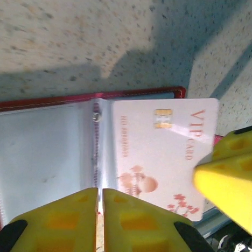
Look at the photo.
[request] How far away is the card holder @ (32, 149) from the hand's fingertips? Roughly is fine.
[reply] 5 centimeters
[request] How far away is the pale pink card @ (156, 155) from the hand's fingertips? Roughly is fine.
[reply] 5 centimeters
